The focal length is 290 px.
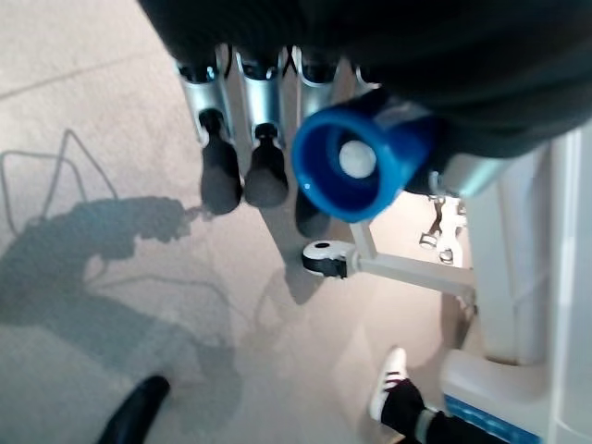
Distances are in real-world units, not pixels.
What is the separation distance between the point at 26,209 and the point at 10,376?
23.6 cm

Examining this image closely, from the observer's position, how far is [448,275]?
0.533 metres

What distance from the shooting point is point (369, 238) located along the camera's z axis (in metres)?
0.647

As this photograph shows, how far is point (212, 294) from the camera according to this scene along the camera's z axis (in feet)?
2.008

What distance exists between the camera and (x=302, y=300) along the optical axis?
80.1 cm

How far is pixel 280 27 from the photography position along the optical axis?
6.5 cm

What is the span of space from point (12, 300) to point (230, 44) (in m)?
0.517

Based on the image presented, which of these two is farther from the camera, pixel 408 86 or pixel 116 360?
pixel 116 360

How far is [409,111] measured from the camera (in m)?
0.075

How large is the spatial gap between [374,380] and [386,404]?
0.098 meters

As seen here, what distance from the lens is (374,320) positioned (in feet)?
3.535

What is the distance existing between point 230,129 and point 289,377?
0.803 metres

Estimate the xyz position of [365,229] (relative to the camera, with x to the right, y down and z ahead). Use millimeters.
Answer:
(140, -18, 634)

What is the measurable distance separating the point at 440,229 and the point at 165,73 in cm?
122.5

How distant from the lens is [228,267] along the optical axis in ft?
2.074

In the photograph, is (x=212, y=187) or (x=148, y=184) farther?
(x=148, y=184)

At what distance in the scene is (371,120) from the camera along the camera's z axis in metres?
0.071

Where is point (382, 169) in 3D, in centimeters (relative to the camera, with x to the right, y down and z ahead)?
(2.0, -1.7, 7.3)

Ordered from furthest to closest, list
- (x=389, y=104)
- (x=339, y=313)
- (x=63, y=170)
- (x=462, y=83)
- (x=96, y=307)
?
(x=339, y=313)
(x=96, y=307)
(x=63, y=170)
(x=389, y=104)
(x=462, y=83)

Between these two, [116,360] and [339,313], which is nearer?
[116,360]

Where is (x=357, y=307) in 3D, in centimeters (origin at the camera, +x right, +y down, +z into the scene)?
(19.1, 23.9, 99.3)

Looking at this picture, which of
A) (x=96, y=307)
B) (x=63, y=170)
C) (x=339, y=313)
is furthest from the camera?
(x=339, y=313)

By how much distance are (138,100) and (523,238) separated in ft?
1.926
